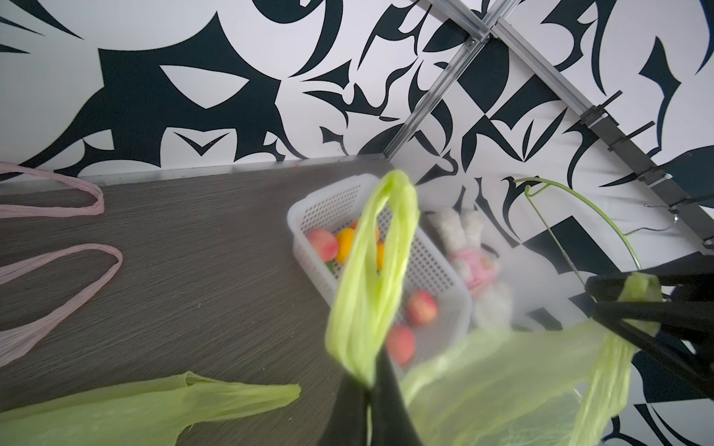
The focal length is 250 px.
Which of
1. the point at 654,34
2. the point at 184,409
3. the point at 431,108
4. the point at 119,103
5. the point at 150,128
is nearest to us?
the point at 184,409

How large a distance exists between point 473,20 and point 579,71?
0.861 feet

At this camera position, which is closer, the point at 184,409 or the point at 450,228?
the point at 184,409

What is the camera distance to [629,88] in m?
0.515

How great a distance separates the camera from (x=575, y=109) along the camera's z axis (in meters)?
0.563

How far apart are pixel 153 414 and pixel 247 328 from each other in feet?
0.407

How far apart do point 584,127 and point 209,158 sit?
0.812 meters

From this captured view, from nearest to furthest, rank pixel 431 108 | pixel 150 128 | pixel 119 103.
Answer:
1. pixel 119 103
2. pixel 150 128
3. pixel 431 108

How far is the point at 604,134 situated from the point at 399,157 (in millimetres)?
549

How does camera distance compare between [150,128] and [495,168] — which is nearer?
[150,128]

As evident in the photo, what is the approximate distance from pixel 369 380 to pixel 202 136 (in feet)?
1.609

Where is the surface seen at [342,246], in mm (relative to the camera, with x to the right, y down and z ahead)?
(-39, 55, 469)

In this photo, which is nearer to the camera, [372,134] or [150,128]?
[150,128]

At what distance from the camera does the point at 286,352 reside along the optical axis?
37.7cm

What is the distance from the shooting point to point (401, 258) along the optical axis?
0.284 feet

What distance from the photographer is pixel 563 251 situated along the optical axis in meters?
0.640

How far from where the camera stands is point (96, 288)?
0.296m

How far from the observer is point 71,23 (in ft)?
0.852

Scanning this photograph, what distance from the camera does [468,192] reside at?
30.64 inches

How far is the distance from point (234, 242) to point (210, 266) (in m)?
0.053

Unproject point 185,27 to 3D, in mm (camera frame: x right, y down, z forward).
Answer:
(-227, -222, 315)

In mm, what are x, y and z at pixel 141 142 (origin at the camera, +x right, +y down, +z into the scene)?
(-343, -104, 384)

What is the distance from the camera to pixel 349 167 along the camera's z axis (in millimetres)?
730
